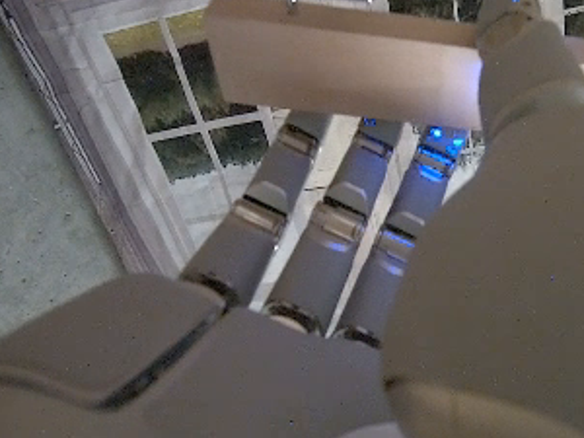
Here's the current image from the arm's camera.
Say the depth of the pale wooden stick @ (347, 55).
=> ~12.8 centimeters
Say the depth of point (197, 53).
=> ~59.2 centimeters
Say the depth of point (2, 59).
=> ~69.5 centimeters
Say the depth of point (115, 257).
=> ~81.5 centimeters
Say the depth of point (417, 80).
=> ~12.6 centimeters
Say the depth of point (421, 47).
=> ~11.9 centimeters
